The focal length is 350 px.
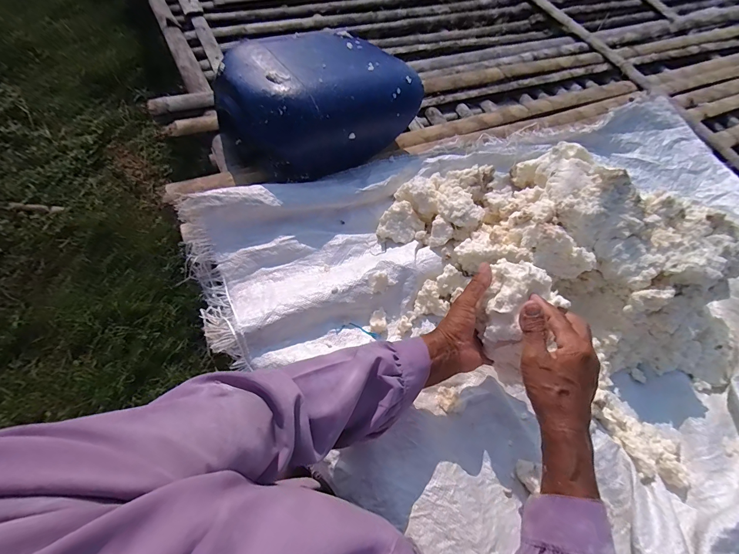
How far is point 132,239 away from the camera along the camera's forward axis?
53.09 inches

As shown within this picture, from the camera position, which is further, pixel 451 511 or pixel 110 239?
pixel 110 239

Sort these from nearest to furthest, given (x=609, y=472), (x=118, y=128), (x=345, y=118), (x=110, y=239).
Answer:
(x=609, y=472), (x=345, y=118), (x=110, y=239), (x=118, y=128)

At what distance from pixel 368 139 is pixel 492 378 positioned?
46.1 cm

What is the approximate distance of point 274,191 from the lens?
57.7cm

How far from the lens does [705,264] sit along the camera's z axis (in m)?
0.474

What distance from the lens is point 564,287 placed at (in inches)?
23.14

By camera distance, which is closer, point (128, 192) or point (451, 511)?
point (451, 511)

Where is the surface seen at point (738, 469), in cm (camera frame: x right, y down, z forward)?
(50.1, 26.2, 47.0)

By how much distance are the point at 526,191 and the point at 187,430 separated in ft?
2.050

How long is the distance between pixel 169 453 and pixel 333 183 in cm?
49.3

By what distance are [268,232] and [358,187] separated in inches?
7.00

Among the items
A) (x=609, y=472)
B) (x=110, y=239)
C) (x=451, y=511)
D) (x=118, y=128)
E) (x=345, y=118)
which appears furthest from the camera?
(x=118, y=128)

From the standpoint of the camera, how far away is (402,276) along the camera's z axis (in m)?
0.564

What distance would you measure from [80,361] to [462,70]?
141.2 centimetres

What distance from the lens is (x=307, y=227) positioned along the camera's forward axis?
1.961 feet

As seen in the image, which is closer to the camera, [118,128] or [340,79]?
[340,79]

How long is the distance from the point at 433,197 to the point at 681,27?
1113 millimetres

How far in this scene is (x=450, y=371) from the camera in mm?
419

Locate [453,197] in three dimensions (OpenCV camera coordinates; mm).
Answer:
(145, -138, 599)

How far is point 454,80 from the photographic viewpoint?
0.846 metres

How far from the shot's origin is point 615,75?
92.7 centimetres

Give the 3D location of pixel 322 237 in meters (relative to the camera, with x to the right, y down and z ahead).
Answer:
(-0.084, -0.069, 0.613)
